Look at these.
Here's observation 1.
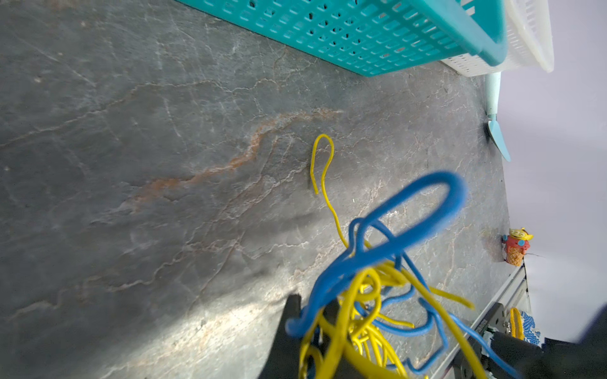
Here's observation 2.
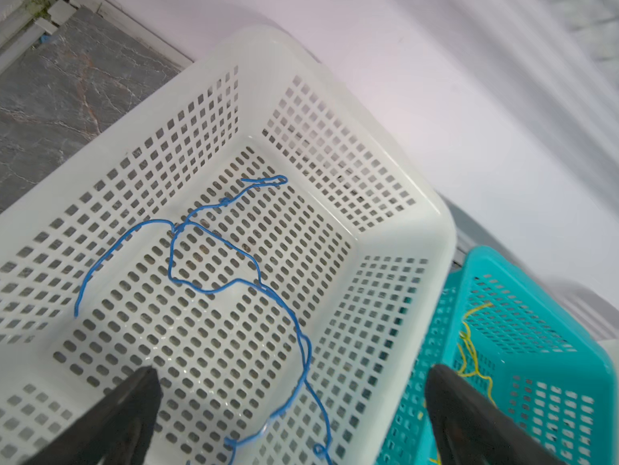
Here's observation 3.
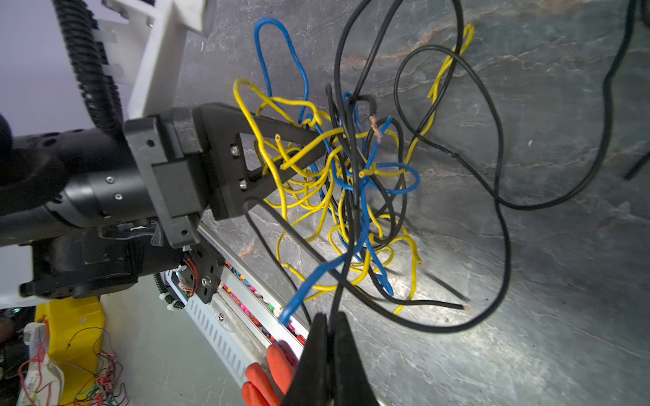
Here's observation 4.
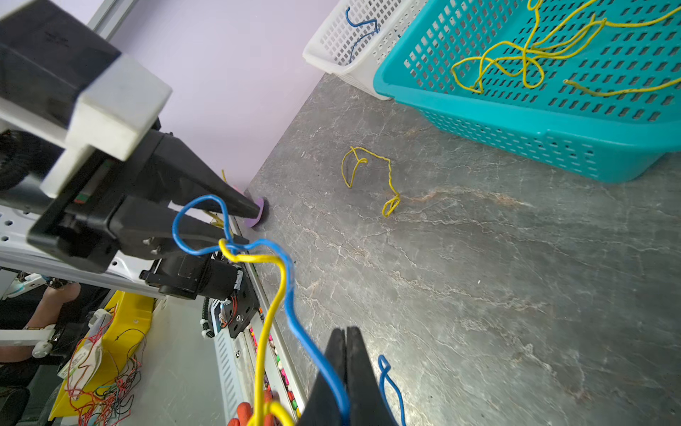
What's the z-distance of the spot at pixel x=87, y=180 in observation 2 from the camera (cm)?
around 15.2 centimeters
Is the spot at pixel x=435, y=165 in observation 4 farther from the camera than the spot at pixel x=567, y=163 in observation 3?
yes
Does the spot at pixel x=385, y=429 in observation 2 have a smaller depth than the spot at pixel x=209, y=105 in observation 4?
yes
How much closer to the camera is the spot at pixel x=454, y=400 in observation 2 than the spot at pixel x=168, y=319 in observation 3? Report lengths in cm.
31.3 centimeters
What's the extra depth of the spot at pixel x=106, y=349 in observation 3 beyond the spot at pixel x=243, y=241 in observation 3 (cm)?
around 23.6 centimeters
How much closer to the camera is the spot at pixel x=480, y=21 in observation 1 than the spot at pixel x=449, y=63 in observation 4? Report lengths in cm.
13.7 centimeters
